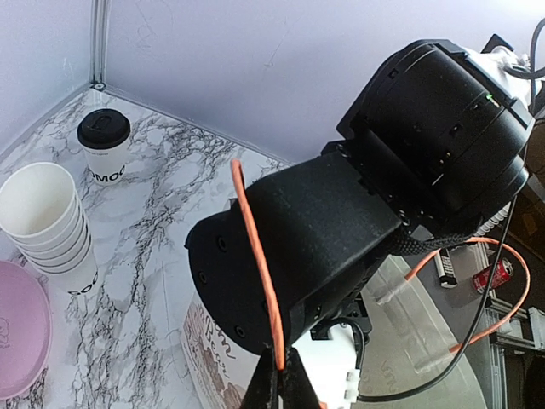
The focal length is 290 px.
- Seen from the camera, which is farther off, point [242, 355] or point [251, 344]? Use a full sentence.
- Comparing how far point [242, 355] and point [251, 344] are from the camera, the farther is point [242, 355].
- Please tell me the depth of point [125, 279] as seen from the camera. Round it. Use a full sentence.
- The distance between the lens and point [125, 279] is 38 centimeters.
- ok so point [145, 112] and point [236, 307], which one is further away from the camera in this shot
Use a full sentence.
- Comparing how far point [145, 112] and point [236, 307] are from the camera, the farther is point [145, 112].
